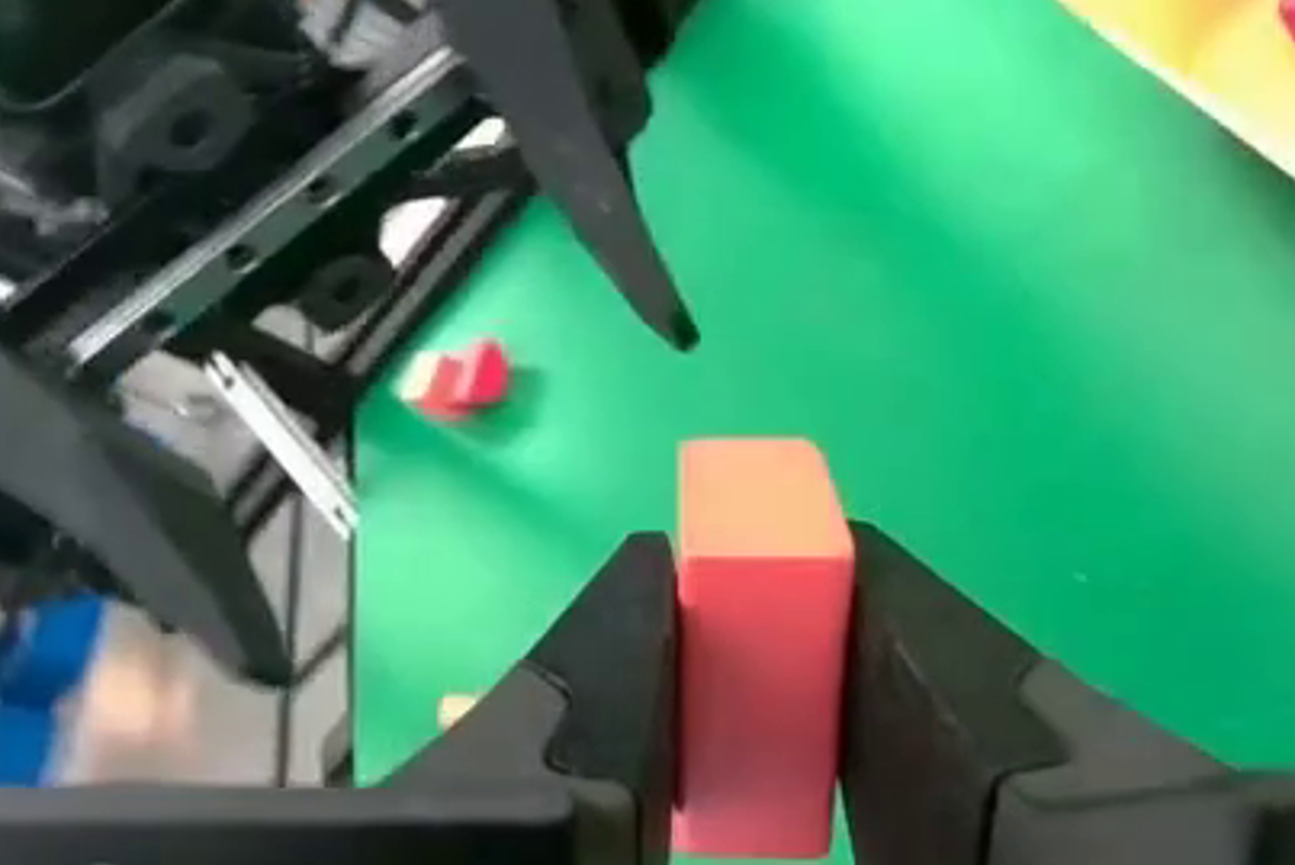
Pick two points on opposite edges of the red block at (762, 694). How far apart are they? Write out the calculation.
Physical span ≈ 4.1 cm
Edges: (757, 856), (770, 438)
Apparent span = sqrt((770 - 757)^2 + (856 - 438)^2) = 418 px
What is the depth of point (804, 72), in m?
0.494
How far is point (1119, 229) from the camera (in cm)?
32.6
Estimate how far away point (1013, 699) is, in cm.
6.8
